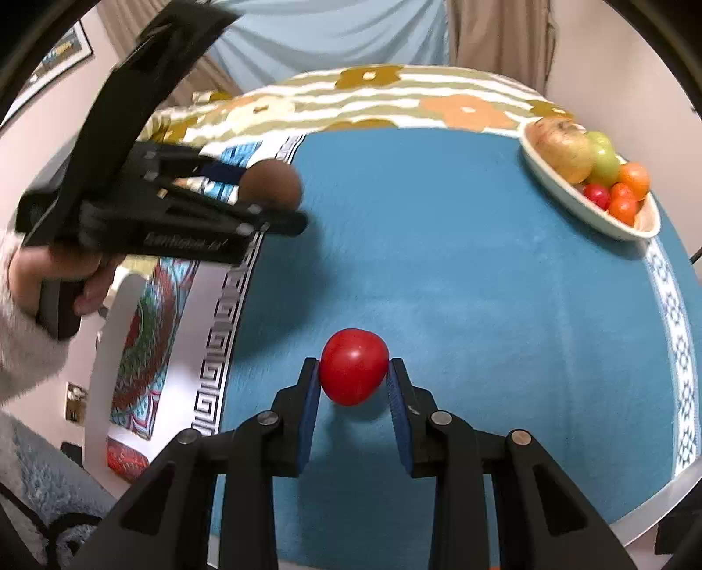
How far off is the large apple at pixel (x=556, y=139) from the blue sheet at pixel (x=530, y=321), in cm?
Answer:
16.7 centimeters
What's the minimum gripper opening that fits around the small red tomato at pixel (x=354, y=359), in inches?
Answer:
1.2 inches
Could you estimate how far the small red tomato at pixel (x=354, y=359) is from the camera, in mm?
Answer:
112 millimeters
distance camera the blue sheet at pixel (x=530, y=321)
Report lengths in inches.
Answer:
6.0 inches
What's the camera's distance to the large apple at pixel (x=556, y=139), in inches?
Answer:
6.0 inches
